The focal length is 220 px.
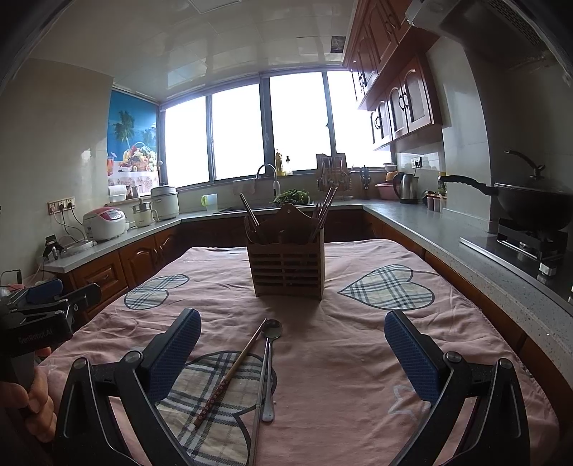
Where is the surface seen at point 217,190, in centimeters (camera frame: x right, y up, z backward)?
(-76.1, 56.9, -213.2)

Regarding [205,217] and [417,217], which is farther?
[205,217]

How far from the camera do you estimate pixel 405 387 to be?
189 millimetres

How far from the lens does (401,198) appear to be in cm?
147.1

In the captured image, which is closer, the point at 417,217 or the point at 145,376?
the point at 145,376

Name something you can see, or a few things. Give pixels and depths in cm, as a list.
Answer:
- pink-clothed tabletop (358, 358): 25.2 cm
- thin metal chopstick (260, 387): 22.4 cm
- wooden utensil holder (287, 267): 42.7 cm
- metal spoon (270, 358): 27.6 cm

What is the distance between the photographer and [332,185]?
1.820 metres

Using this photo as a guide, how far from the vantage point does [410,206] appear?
1.285 metres

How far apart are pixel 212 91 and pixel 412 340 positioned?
279.7cm

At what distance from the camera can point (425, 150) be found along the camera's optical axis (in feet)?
4.450

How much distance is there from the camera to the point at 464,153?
0.655m

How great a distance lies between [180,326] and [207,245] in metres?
1.717

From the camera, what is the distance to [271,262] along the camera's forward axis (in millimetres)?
434

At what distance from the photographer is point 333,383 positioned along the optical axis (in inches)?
8.84

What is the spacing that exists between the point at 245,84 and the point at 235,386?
2642mm

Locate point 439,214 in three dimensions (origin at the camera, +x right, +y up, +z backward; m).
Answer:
(0.765, 0.164, -0.945)

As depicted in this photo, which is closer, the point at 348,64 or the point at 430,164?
the point at 430,164

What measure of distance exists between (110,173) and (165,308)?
1.919 m
